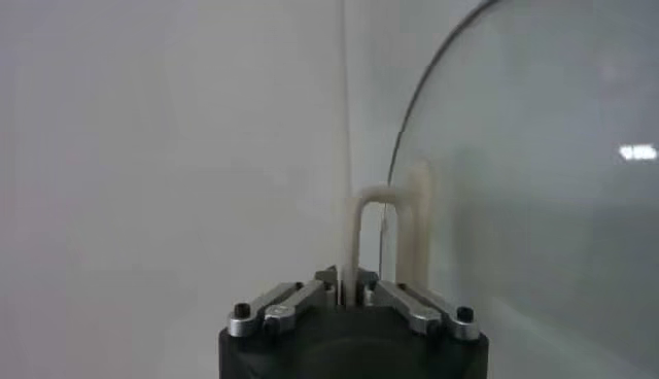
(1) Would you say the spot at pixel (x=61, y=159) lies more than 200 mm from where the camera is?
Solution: yes
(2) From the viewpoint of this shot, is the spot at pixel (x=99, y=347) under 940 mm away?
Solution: yes
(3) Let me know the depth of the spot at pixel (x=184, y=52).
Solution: 507 mm
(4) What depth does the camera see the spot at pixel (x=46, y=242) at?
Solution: 501 mm
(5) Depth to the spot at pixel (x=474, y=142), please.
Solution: 218 mm
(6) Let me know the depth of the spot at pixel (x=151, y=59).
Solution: 500 mm
